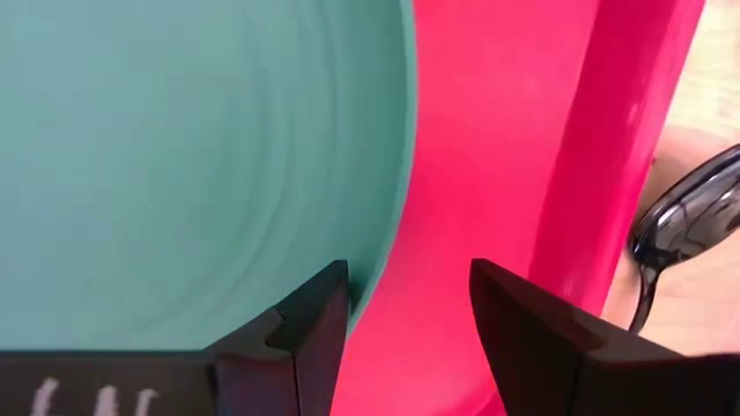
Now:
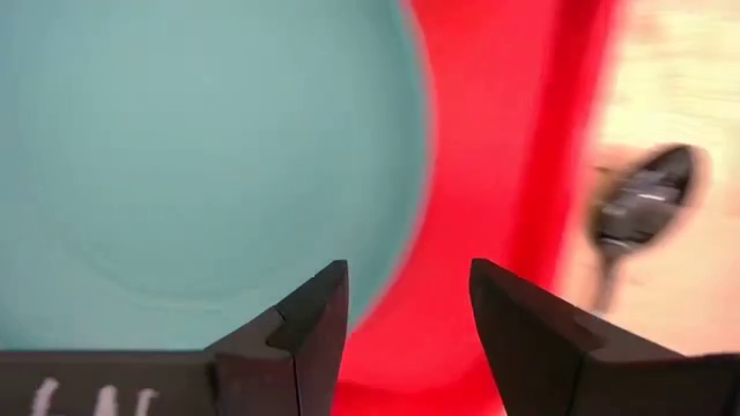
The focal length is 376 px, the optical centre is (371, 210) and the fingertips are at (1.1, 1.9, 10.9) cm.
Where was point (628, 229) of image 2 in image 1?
[681, 239]
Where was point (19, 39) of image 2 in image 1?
out of view
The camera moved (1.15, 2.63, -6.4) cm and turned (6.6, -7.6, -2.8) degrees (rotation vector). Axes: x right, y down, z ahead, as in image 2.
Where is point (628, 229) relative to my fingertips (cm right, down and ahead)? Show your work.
Same point in image 1: (681, 239)
Lens distortion: small
Without the rotation = (681, 239) rotated by (-6.6, 7.6, 2.8) degrees = (780, 309)
Shift in x = 780 - 628 = 152 px
Pixels from centre = 780 - 371 = 409 px
Depth = (focal length * move right - pixels from centre * move ahead) / shift = (376 * 1.15 - 409 * (-6.4)) / 152 = (432.4 - (-2617.6)) / 152 = 3050 / 152 = 20.1 cm
Right of the camera: about 13.9 cm
Down from the camera: about 1.0 cm
From the fingertips = (right, down, depth) - fingertips = (13.9, 1.0, 20.1) - (1.1, 1.9, 10.9) = (12.8, -0.9, 9.2) cm
Between the fingers? no
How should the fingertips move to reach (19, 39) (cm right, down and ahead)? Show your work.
Same point in image 1: out of view, so can't triangulate
Estimated depth: about 19.2 cm
Right of the camera: about -18.2 cm
Down from the camera: about -8.8 cm
From the fingertips = (right, down, depth) - fingertips = (-18.2, -8.8, 19.2) - (1.1, 1.9, 10.9) = (-19.3, -10.7, 8.3) cm
Between the fingers? no
